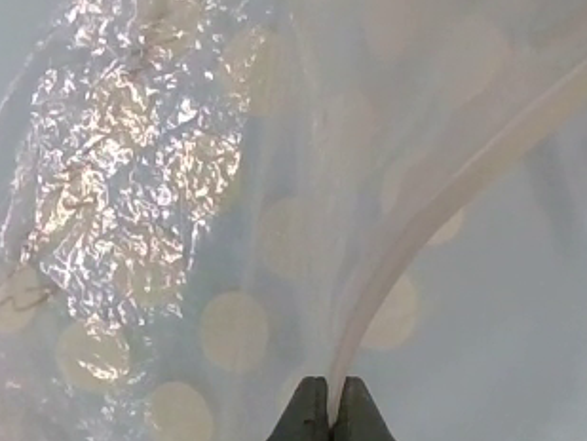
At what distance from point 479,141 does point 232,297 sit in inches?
3.96

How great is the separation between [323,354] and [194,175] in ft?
0.258

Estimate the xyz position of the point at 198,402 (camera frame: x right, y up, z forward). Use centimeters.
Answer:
(-3.5, -6.7, 27.1)

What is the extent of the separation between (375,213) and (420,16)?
0.066 m

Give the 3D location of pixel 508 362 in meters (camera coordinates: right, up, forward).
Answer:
(0.072, -0.047, 0.243)

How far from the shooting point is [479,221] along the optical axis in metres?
0.244

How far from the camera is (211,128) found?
271 millimetres

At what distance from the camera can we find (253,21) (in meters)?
0.269

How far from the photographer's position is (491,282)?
9.58 inches

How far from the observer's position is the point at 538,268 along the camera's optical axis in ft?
0.787

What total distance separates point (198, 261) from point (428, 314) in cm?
8.4

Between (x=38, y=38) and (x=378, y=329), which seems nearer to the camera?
(x=378, y=329)

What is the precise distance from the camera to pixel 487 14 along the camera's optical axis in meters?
0.244

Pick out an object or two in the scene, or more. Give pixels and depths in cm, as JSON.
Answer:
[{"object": "zip-top bag", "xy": [544, 206], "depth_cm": 23.9}]

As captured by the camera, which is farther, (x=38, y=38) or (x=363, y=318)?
(x=38, y=38)

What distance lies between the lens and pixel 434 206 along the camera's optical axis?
0.246 meters

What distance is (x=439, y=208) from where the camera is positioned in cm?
24.6
